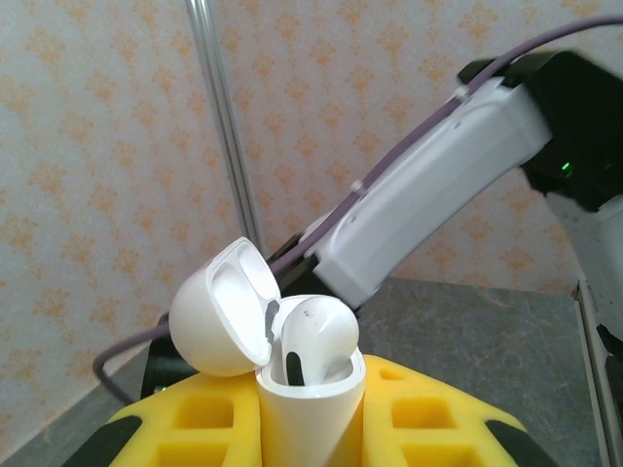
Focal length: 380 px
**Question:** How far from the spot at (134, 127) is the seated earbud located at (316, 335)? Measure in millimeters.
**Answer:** 760 mm

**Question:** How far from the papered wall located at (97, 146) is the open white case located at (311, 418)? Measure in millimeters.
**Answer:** 723 mm

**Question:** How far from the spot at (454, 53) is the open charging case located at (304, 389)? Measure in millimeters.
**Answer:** 722 mm

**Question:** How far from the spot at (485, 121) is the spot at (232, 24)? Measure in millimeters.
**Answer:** 740 mm

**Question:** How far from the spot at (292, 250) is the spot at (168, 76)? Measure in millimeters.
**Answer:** 655 mm

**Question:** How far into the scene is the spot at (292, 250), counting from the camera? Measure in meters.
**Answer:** 0.289 m

